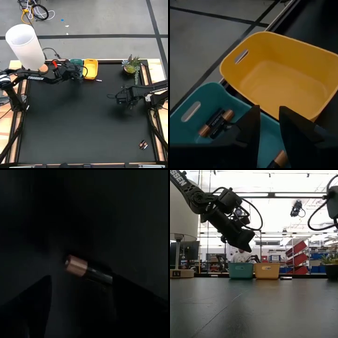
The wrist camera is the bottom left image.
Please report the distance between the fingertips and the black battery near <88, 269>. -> 24 mm
